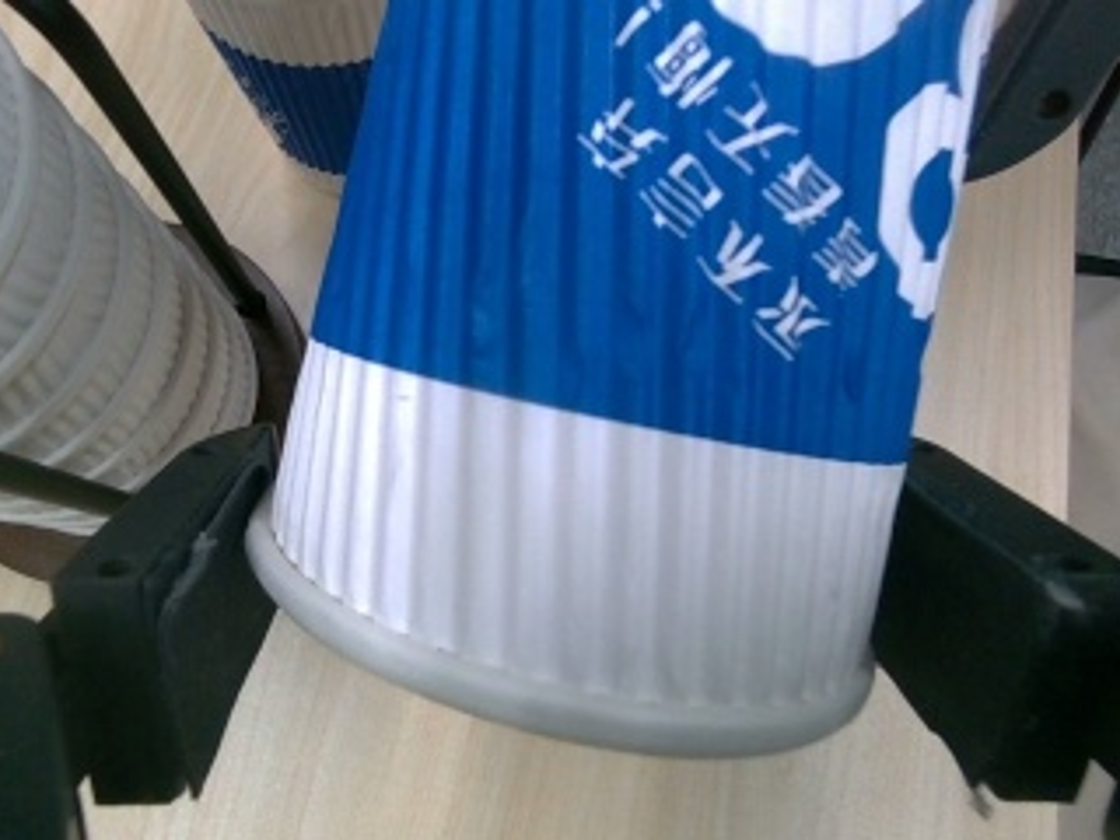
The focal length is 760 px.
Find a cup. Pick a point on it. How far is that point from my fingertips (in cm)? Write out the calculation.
Where the fingertips would meet: pixel (545, 470), depth ≈ 11.4 cm
Cup: pixel (614, 351), depth ≈ 6.1 cm
Ahead = object depth − fingertip depth = 6.1 − 11.4 = -5.3 cm
Right of the fingertips ≈ 0.1 cm
Down from the fingertips ≈ -1.3 cm
Total distance = √(ahead² + right² + down²) = √((-5.3)² + 0.1² + (-1.3)²) = 5.5 cm
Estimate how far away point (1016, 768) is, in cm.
7.0
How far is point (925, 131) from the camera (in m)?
0.061
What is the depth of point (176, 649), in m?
0.069
